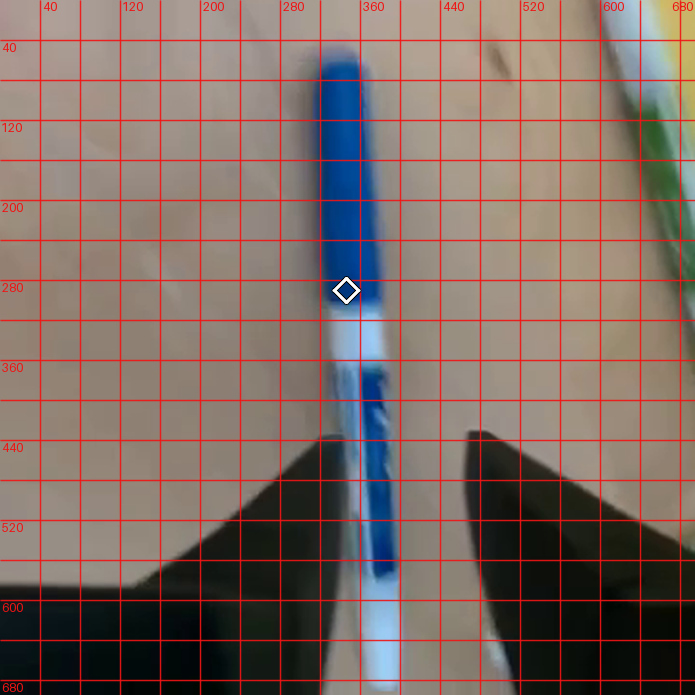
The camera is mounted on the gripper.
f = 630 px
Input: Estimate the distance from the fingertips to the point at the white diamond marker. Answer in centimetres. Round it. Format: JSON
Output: {"value_cm": 4}
